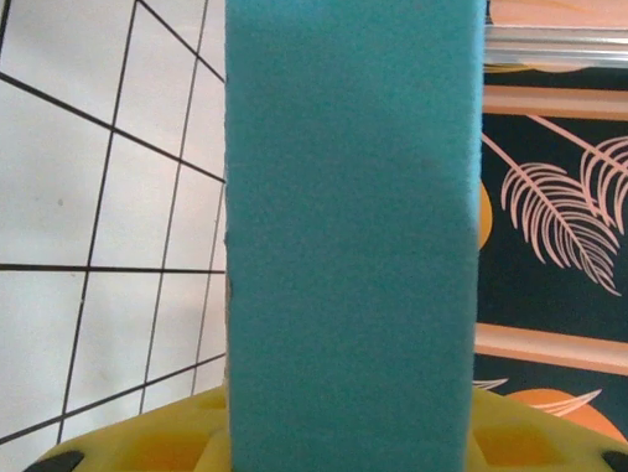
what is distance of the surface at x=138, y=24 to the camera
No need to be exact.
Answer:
36 centimetres.
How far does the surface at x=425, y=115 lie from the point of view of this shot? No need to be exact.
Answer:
Around 5 centimetres.
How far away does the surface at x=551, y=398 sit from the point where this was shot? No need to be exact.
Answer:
Close to 66 centimetres.
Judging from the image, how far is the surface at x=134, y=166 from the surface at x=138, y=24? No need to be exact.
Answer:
Approximately 11 centimetres.
